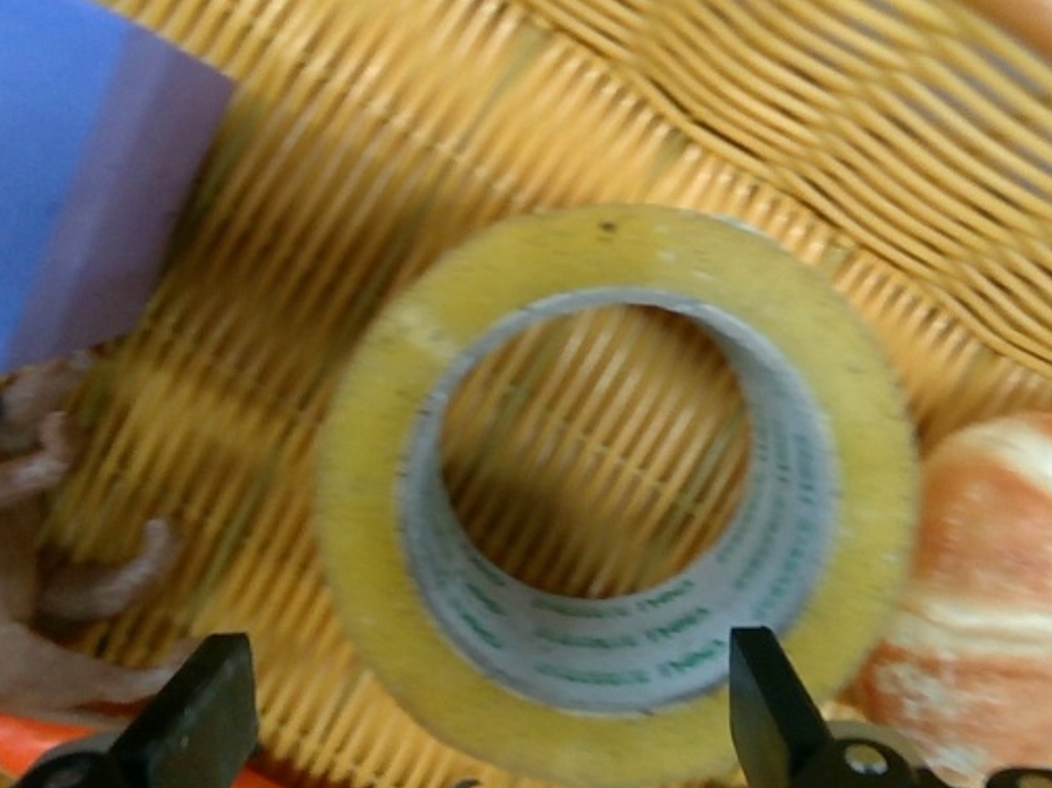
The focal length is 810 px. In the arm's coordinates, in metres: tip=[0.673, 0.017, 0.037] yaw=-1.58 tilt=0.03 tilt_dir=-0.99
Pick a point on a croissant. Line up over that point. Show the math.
Croissant: pixel (1011, 663)
Where the gripper would land: (494, 642)
Error right in the image ≈ 0.103 m
Error up in the image ≈ -0.004 m
Image right, in the arm's axes = (cos(yaw), sin(yaw)) = (cos(-1.58), sin(-1.58)) = (-0.009, -1.000)
Image up, in the arm's axes = (-sin(yaw), cos(yaw)) = (1.000, -0.009)
Move = error right × image right + error up × image up = 0.103 × (-0.009, -1.000) + (-0.004) × (1.000, -0.009) = (-0.005, -0.103) m
New position = tip + move = (0.673, 0.017) + (-0.005, -0.103) = (0.668, -0.086) m
Distance to move = √((-0.005)² + (-0.103)²) = 0.103 m
Already lined up (within 0.02 m)? 0.103 ≥ 0.02, so no
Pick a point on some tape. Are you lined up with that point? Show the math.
Tape: pixel (600, 694)
Where the gripper would land: (494, 642)
Error right in the image ≈ 0.021 m
Error up in the image ≈ -0.009 m
Image right, in the arm's axes = (cos(yaw), sin(yaw)) = (cos(-1.58), sin(-1.58)) = (-0.009, -1.000)
Image up, in the arm's axes = (-sin(yaw), cos(yaw)) = (1.000, -0.009)
Move = error right × image right + error up × image up = 0.021 × (-0.009, -1.000) + (-0.009) × (1.000, -0.009) = (-0.009, -0.021) m
New position = tip + move = (0.673, 0.017) + (-0.009, -0.021) = (0.664, -0.004) m
Distance to move = √((-0.009)² + (-0.021)²) = 0.023 m
Lined up (within 0.02 m)? 0.023 ≥ 0.02, so no
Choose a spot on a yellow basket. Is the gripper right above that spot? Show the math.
Yellow basket: pixel (797, 38)
Where the gripper would land: (494, 642)
Error right in the image ≈ 0.058 m
Error up in the image ≈ 0.118 m
Image right, in the arm's axes = (cos(yaw), sin(yaw)) = (cos(-1.58), sin(-1.58)) = (-0.009, -1.000)
Image up, in the arm's axes = (-sin(yaw), cos(yaw)) = (1.000, -0.009)
Move = error right × image right + error up × image up = 0.058 × (-0.009, -1.000) + 0.118 × (1.000, -0.009) = (0.117, -0.059) m
New position = tip + move = (0.673, 0.017) + (0.117, -0.059) = (0.790, -0.042) m
Distance to move = √(0.117² + (-0.059)²) = 0.131 m
Lined up (within 0.02 m)? 0.131 ≥ 0.02, so no
